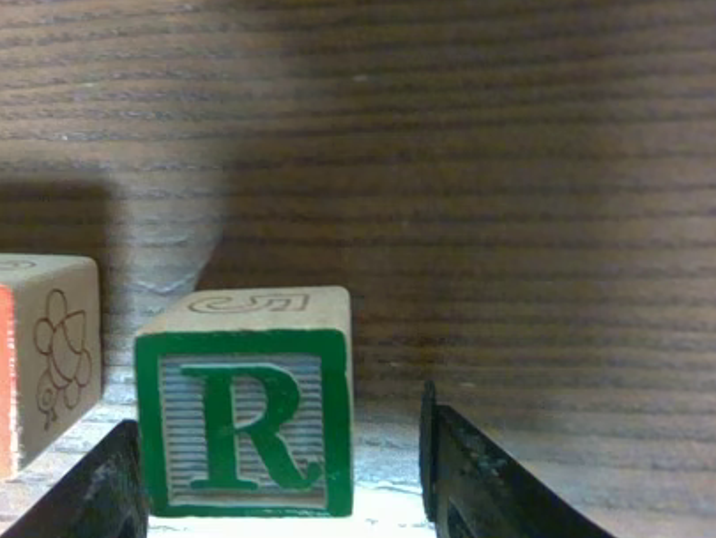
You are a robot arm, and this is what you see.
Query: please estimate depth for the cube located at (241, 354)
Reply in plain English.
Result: That's 7.7 centimetres.
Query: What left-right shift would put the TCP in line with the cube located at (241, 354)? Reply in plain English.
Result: 0.4 centimetres left, roughly.
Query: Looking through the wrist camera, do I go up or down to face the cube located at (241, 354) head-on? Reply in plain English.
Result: It's up.
